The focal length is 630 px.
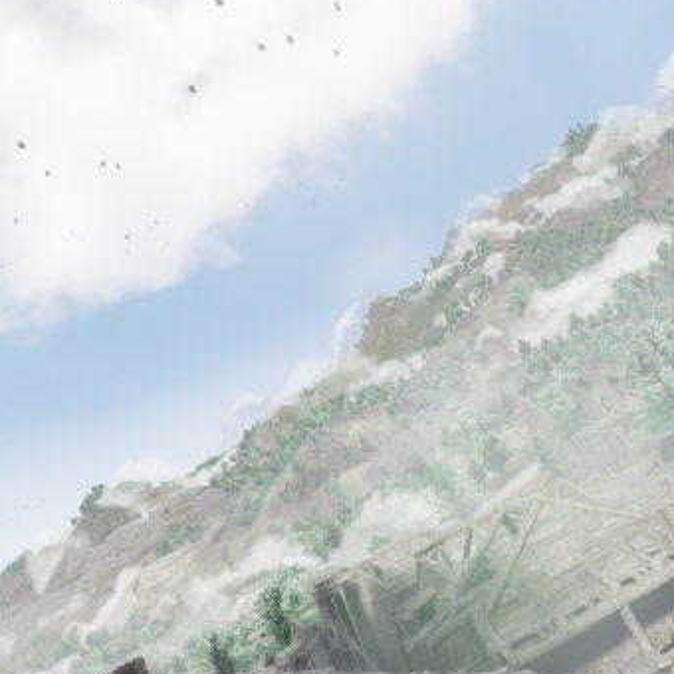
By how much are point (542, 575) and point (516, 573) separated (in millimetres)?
1023

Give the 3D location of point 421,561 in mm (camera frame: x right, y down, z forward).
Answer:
(6498, 16476, 46342)

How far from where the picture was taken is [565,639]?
21526mm

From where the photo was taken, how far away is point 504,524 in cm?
3832

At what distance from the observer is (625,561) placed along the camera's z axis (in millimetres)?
23187

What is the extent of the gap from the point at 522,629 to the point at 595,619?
2611mm

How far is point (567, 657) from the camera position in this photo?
76.1 ft

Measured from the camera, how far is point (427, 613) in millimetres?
47412

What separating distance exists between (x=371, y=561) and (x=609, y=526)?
1473 inches

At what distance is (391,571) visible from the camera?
5659 centimetres

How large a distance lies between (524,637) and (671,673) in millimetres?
5260

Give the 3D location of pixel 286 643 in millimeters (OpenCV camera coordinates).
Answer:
(-5435, 37195, 79190)

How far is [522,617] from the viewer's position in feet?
75.8

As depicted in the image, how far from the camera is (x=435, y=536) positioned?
62.7 m

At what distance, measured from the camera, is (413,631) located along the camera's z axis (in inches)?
2054

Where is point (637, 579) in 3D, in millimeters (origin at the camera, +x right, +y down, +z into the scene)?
(11007, 8836, 22055)
